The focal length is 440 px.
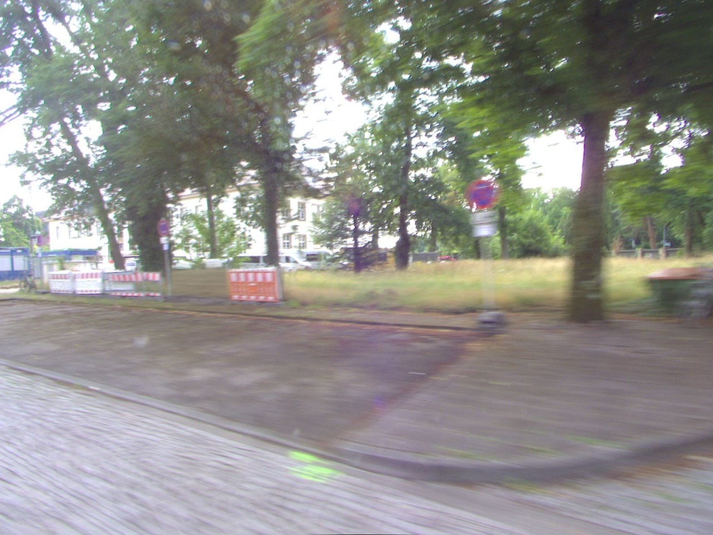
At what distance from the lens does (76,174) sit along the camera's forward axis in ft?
65.5

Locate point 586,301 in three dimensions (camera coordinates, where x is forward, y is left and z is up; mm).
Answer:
(8025, -4241, -595)

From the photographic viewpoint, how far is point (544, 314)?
32.2ft

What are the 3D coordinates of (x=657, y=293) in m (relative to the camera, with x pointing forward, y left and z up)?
(9.12, -6.33, -0.53)

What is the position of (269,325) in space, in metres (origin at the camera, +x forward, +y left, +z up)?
(10.31, 2.05, -1.32)

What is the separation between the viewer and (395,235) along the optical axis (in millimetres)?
41361

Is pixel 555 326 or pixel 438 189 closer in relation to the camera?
pixel 555 326

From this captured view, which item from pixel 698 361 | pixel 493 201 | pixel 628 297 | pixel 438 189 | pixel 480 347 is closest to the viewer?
pixel 698 361

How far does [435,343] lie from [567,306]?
430 cm

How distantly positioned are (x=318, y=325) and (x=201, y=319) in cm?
376

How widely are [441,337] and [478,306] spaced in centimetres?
279

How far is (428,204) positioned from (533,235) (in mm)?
22273

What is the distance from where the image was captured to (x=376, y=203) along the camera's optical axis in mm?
37074

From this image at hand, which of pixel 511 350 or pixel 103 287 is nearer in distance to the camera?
pixel 511 350

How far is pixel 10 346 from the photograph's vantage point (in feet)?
29.1

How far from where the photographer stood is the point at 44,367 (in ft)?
23.1

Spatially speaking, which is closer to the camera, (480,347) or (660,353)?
(660,353)

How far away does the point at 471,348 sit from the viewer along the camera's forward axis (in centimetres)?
715

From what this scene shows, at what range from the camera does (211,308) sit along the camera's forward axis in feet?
44.2

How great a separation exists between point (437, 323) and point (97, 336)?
24.1ft

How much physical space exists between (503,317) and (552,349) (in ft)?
7.56

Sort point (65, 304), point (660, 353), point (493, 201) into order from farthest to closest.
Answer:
point (65, 304), point (493, 201), point (660, 353)

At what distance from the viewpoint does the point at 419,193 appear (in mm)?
34693
